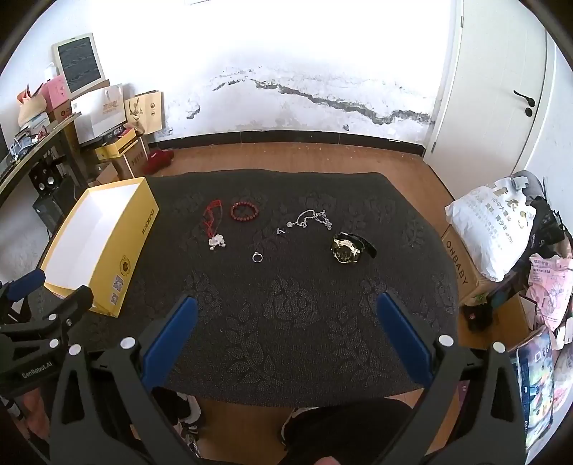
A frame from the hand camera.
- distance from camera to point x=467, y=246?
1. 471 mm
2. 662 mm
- 2
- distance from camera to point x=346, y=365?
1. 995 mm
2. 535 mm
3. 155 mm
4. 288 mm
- 4
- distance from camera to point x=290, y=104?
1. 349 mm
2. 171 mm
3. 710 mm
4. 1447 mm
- 4
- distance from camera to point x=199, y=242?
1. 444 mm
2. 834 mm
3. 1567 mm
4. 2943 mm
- 1
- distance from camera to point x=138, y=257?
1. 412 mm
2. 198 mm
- 1
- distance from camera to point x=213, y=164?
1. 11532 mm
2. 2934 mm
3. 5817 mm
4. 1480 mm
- 4
